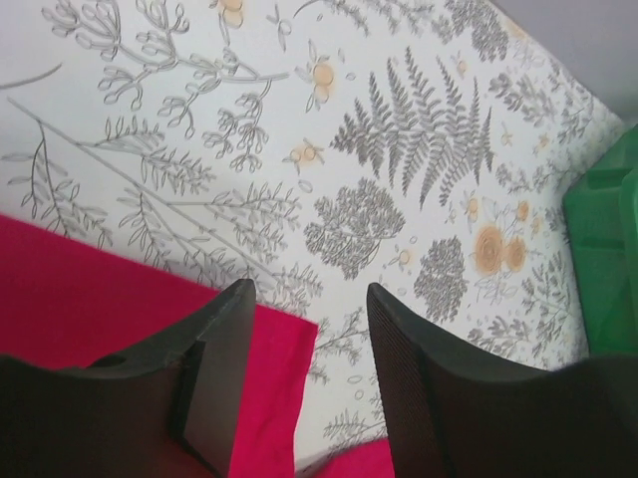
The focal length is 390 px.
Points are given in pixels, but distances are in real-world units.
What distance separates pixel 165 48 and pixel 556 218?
364mm

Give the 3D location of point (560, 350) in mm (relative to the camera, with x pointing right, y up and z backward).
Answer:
(253, -109, -392)

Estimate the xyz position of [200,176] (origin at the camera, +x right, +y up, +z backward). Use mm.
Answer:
(-50, 30, -176)

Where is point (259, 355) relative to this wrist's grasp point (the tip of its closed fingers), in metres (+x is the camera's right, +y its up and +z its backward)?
(-0.024, -0.038, -0.046)

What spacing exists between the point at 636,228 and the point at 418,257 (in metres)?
0.21

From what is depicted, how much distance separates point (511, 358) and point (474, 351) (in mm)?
304

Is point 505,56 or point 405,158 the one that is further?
point 505,56

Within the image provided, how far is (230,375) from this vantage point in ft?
0.36

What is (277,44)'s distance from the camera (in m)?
0.19

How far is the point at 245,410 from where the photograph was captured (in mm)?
193

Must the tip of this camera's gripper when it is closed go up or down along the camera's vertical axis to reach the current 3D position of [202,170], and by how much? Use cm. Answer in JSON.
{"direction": "up", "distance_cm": 5.0}

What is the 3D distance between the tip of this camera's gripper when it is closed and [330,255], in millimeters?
73

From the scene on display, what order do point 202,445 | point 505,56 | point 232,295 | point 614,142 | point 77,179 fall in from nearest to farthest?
point 202,445, point 232,295, point 77,179, point 505,56, point 614,142

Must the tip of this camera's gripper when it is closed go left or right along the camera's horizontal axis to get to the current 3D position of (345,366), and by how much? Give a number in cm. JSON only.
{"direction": "right", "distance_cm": 2.2}

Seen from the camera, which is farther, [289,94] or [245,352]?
[289,94]

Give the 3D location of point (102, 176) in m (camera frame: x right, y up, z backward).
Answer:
(-0.083, 0.026, -0.154)

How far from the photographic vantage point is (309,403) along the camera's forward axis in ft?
0.72

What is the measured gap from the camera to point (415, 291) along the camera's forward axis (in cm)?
26.2

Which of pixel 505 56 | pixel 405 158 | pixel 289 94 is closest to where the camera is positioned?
pixel 289 94

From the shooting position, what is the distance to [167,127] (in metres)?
0.17

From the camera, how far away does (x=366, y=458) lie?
0.802 ft

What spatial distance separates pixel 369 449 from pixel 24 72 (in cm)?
26.1

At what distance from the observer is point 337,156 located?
0.22 meters

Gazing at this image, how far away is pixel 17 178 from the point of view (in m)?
0.14

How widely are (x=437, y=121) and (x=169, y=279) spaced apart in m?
0.20

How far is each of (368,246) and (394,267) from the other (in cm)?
2.7

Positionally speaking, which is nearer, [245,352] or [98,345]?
[245,352]
